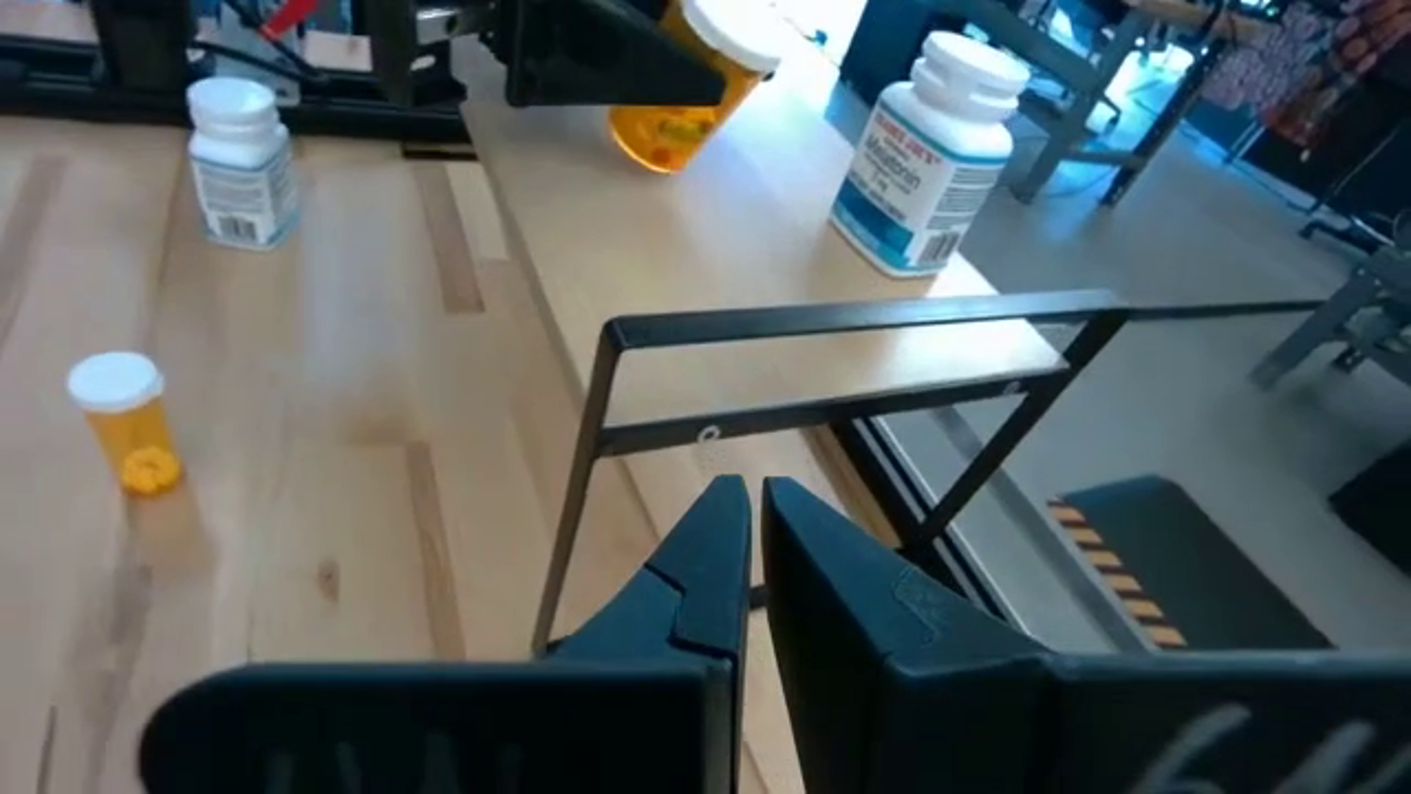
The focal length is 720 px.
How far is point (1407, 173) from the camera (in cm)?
333.8
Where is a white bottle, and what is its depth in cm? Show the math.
Location: (938, 144)
Edge pixels: (867, 124), (994, 187)
Size in pixels = √((994 - 867)² + (187 - 124)²) = 142 px
Actual size ≈ 5.4 cm
Distance = focal length · actual size / size in pixels = 720 · 5.4 / 142 = 27.4 cm
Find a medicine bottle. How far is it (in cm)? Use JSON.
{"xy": [737, 51], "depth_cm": 24.4}
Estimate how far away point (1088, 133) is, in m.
3.233
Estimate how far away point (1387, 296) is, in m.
2.372
